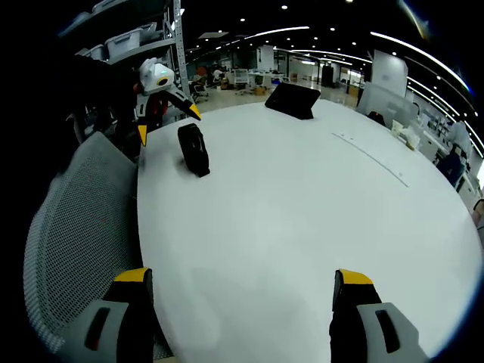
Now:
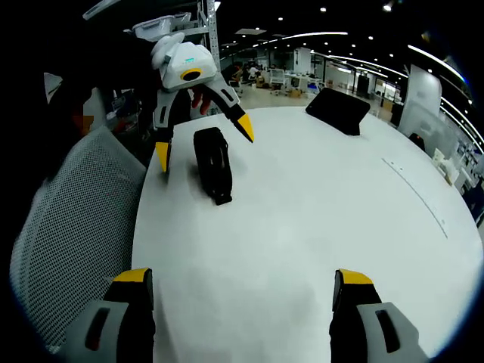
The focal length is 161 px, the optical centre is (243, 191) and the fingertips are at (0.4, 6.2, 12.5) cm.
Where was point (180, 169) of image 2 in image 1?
[167, 160]
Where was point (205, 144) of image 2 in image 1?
[187, 135]
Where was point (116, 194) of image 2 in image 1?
[114, 189]
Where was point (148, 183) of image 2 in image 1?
[142, 173]
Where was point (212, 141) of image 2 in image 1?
[193, 132]
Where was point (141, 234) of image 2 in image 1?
[142, 224]
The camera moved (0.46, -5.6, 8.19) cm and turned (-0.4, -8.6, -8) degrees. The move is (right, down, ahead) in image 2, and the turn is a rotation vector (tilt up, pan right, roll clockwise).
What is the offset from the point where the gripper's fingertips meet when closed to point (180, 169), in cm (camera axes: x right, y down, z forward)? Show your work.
In image 1: (167, 160)
Lens distortion: too large to triangulate
Estimated depth ≈ 31.1 cm
Right of the camera ≈ -13.0 cm
Down from the camera ≈ -4.6 cm
From the fingertips = (right, down, depth) - fingertips = (-13.0, -4.6, 31.1) - (0.4, 6.2, 12.5) = (-13.4, -10.8, 18.6) cm
Between the fingers? no
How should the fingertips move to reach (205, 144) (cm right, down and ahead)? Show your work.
In image 1: (187, 135)
Lens distortion: too large to triangulate
Estimated depth ≈ 22.2 cm
Right of the camera ≈ -5.5 cm
Down from the camera ≈ -6.8 cm
From the fingertips = (right, down, depth) - fingertips = (-5.5, -6.8, 22.2) - (0.4, 6.2, 12.5) = (-5.9, -13.0, 9.7) cm
Between the fingers? no
